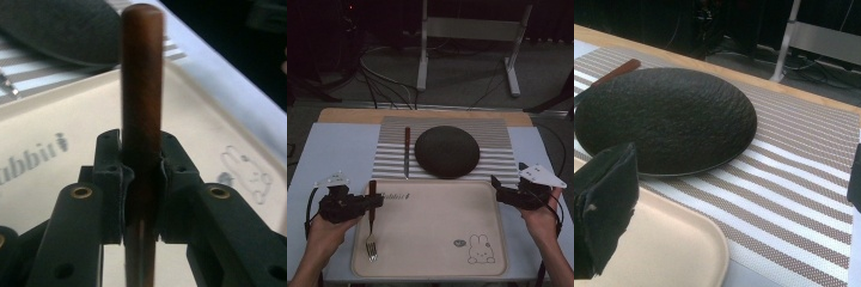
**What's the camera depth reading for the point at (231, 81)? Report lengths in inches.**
approx. 20.3 inches

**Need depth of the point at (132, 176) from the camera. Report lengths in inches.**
approx. 3.3 inches

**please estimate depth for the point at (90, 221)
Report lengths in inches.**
approx. 2.3 inches

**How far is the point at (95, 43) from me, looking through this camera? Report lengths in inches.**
approx. 13.1 inches

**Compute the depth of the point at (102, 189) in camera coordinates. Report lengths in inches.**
approx. 3.0 inches

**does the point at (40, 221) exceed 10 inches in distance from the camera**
no

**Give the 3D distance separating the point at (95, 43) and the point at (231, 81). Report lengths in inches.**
approx. 11.5 inches

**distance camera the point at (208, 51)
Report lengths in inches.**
approx. 21.9 inches

